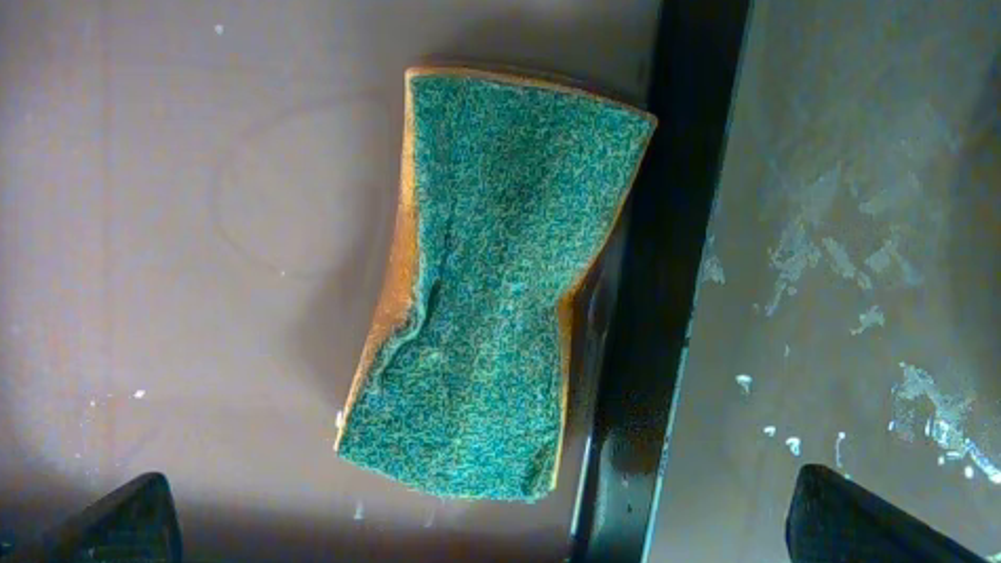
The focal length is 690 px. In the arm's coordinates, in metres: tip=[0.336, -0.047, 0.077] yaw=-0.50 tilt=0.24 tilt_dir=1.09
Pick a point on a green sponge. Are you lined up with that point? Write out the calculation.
Green sponge: at (489, 285)
Spot straight below the gripper: (487, 366)
Gap right in the picture ≈ 0.000 m
Gap up in the picture ≈ 0.018 m
Picture right, in the arm's axes = (cos(yaw), sin(yaw)) = (cos(-0.50), sin(-0.50)) = (0.878, -0.479)
Picture up, in the arm's axes = (-sin(yaw), cos(yaw)) = (0.479, 0.878)
Move = gap right × picture right + gap up × picture up = 0.000 × (0.878, -0.479) + 0.018 × (0.479, 0.878) = (0.009, 0.016) m
New position = tip + move = (0.336, -0.047) + (0.009, 0.016) = (0.345, -0.031) m
Distance to move = √(0.009² + 0.016²) = 0.018 m
Lined up (within 0.02 m)? 0.018 < 0.02, so yes
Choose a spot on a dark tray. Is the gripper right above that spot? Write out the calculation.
Dark tray: at (681, 201)
Spot straight below the gripper: (487, 366)
Gap right in the picture ≈ 0.043 m
Gap up in the picture ≈ 0.035 m
Picture right, in the arm's axes = (cos(yaw), sin(yaw)) = (cos(-0.50), sin(-0.50)) = (0.878, -0.479)
Picture up, in the arm's axes = (-sin(yaw), cos(yaw)) = (0.479, 0.878)
Move = gap right × picture right + gap up × picture up = 0.043 × (0.878, -0.479) + 0.035 × (0.479, 0.878) = (0.055, 0.010) m
New position = tip + move = (0.336, -0.047) + (0.055, 0.010) = (0.391, -0.037) m
Distance to move = √(0.055² + 0.010²) = 0.056 m
Lined up (within 0.02 m)? 0.056 ≥ 0.02, so no
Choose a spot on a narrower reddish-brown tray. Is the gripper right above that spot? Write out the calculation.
Narrower reddish-brown tray: at (129, 201)
Spot straight below the gripper: (487, 366)
Gap right in the picture ≈ -0.089 m
Gap up in the picture ≈ 0.032 m
Picture right, in the arm's axes = (cos(yaw), sin(yaw)) = (cos(-0.50), sin(-0.50)) = (0.878, -0.479)
Picture up, in the arm's axes = (-sin(yaw), cos(yaw)) = (0.479, 0.878)
Move = gap right × picture right + gap up × picture up = -0.089 × (0.878, -0.479) + 0.032 × (0.479, 0.878) = (-0.063, 0.071) m
New position = tip + move = (0.336, -0.047) + (-0.063, 0.071) = (0.273, 0.024) m
Distance to move = √((-0.063)² + 0.071²) = 0.095 m
Lined up (within 0.02 m)? 0.095 ≥ 0.02, so no
